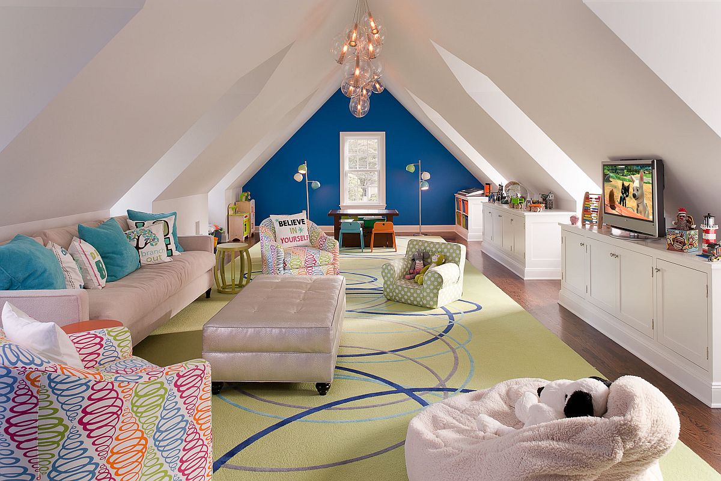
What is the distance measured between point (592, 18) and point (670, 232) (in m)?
1.49

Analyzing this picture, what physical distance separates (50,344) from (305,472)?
1.18m

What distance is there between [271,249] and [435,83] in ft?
9.03

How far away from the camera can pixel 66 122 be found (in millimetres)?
3199

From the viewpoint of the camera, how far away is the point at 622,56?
285 cm

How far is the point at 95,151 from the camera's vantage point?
394cm

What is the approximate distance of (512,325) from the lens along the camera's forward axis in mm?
4523

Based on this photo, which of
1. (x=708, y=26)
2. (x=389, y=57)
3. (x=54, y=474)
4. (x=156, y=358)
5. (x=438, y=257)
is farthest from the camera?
(x=389, y=57)

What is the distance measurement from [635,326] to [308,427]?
2.45 m

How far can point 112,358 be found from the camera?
7.43 feet

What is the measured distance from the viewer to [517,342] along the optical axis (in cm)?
407

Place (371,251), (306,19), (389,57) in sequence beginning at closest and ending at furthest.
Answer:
(306,19)
(389,57)
(371,251)

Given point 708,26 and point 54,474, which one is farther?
point 708,26

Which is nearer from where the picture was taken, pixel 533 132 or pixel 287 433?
pixel 287 433

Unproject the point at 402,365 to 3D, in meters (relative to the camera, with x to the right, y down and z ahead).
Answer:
(0.27, 0.82, 3.61)

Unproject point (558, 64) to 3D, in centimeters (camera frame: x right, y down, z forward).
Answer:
(126, -112, 351)

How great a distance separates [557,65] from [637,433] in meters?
2.67

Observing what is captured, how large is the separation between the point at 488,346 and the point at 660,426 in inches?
98.5

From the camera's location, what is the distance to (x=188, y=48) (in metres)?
3.42

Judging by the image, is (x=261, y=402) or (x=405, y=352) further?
(x=405, y=352)

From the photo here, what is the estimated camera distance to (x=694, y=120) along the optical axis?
2.89m

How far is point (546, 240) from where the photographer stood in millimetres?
6473

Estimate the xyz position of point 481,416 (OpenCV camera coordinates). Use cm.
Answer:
(49, 71, 223)
